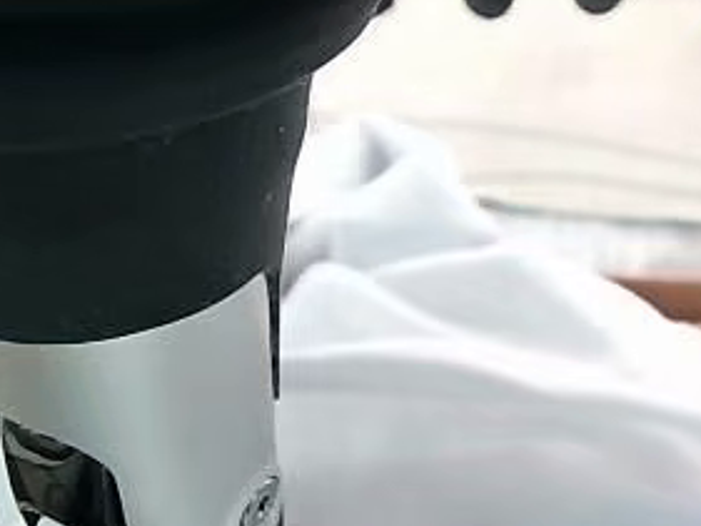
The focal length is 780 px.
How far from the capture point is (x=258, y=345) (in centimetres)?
8.3

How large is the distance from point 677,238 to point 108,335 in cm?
60.8

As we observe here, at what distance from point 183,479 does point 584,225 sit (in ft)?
1.962

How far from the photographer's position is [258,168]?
0.070 meters

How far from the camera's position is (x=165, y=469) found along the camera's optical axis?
8.3 cm

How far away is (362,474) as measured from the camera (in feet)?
0.415

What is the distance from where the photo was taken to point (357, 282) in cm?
15.4

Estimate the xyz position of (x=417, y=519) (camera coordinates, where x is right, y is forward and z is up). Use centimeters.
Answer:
(1.1, 12.0, -3.8)

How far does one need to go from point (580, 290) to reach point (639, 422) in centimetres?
3.6

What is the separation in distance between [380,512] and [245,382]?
0.050 metres

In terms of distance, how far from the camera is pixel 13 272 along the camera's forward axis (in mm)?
67

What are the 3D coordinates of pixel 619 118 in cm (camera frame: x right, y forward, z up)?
(27.0, 74.1, 14.5)

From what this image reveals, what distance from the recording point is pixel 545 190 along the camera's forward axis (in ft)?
2.234

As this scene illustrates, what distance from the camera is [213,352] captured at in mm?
78

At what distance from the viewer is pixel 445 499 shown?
120 millimetres

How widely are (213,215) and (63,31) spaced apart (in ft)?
0.063

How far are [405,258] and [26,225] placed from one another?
10.1cm

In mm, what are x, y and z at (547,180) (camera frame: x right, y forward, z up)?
(181, 693, 76)
